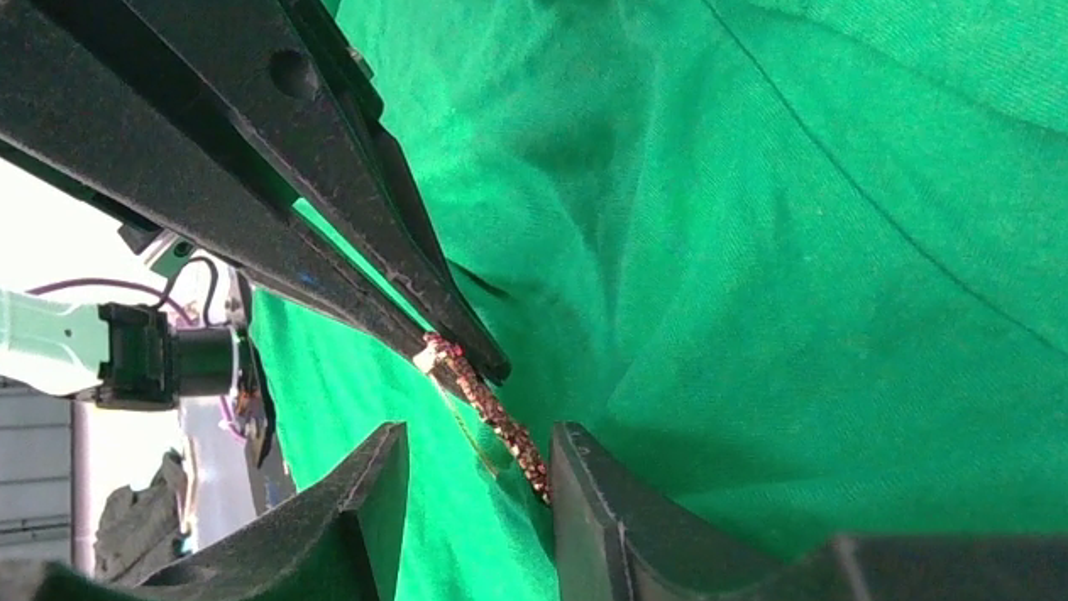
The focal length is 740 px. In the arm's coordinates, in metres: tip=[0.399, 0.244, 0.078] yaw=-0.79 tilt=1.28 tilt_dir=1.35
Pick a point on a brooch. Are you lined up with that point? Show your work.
Brooch: pixel (500, 413)
Where the gripper would land if lowered vertically: (674, 425)
Offset right in the image ≈ -0.004 m
Offset up in the image ≈ 0.004 m
Image right, in the arm's axes = (cos(yaw), sin(yaw)) = (cos(-0.79), sin(-0.79)) = (0.704, -0.710)
Image up, in the arm's axes = (-sin(yaw), cos(yaw)) = (0.710, 0.704)
Move = offset right * image right + offset up * image up = -0.004 * (0.704, -0.710) + 0.004 * (0.710, 0.704) = (0.000, 0.006) m
New position = tip + move = (0.399, 0.244) + (0.000, 0.006) = (0.399, 0.250) m
Distance to move = sqrt(0.000^2 + 0.006^2) = 0.006 m
Lined up (within 0.02 m)? 0.006 < 0.02, so yes
